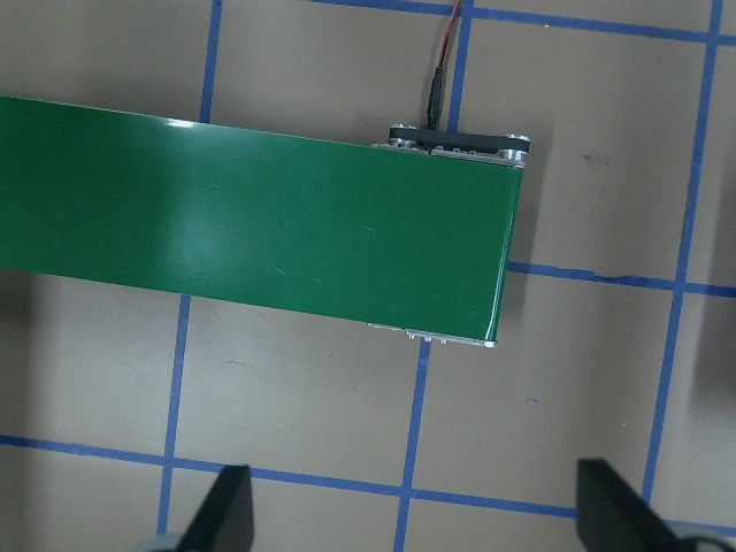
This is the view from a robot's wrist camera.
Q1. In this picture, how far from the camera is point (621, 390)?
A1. 52.3 cm.

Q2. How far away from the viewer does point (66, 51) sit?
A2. 51.5 cm.

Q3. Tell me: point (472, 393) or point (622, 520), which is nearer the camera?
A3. Point (622, 520).

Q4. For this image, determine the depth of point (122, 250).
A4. 46.0 cm.

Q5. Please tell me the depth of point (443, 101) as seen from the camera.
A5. 50.6 cm.

